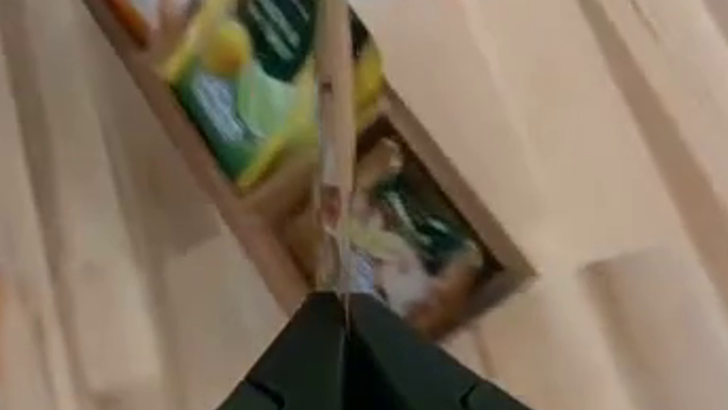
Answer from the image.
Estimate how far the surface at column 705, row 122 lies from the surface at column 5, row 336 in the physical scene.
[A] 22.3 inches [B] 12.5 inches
[B]
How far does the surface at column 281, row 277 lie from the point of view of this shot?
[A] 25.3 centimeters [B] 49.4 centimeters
[A]
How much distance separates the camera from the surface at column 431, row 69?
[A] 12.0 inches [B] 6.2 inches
[A]
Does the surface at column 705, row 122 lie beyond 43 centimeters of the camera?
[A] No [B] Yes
[A]
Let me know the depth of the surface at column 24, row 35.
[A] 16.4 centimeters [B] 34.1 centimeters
[B]
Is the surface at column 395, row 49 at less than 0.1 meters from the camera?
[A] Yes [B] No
[B]
